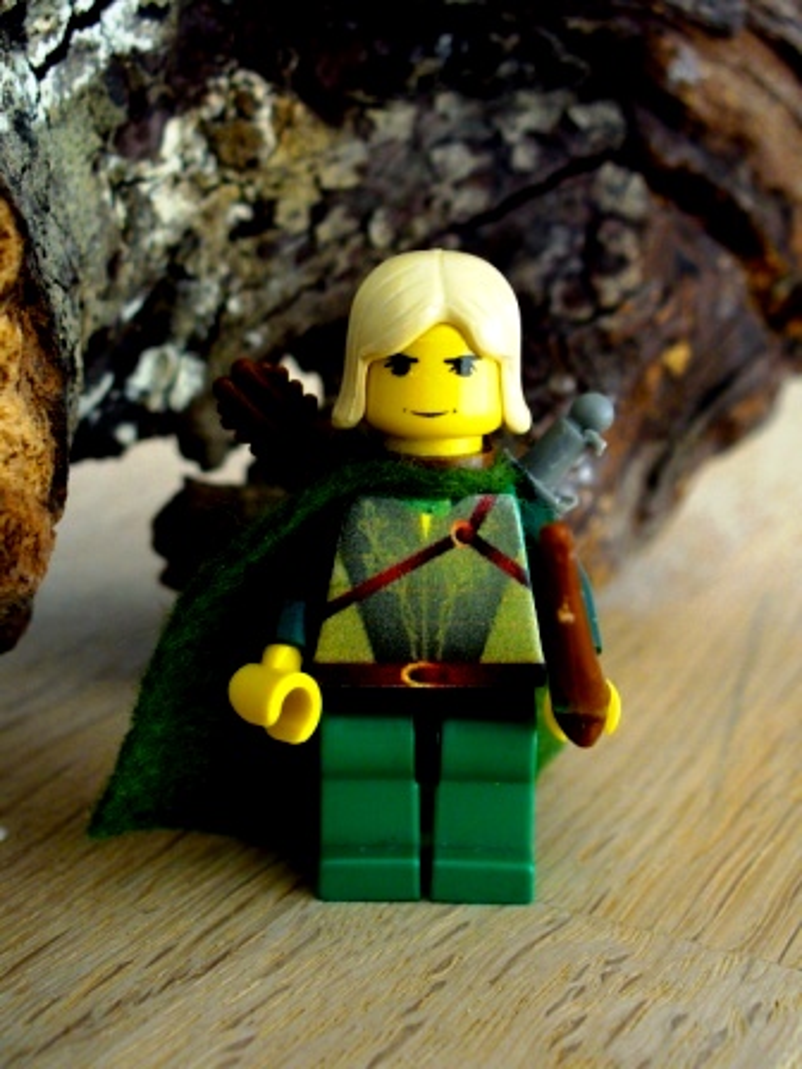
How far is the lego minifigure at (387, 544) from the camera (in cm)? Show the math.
Endpoints: (480, 256), (195, 828)
Physical span ≈ 4.5 cm
Span in pixels = √((480 - 195)² + (828 - 256)²) = 639 px
Focal length ≈ 1480 px
Depth = focal length × physical span / span in pixels = 1480 × 4.5 / 639 = 10.4 cm
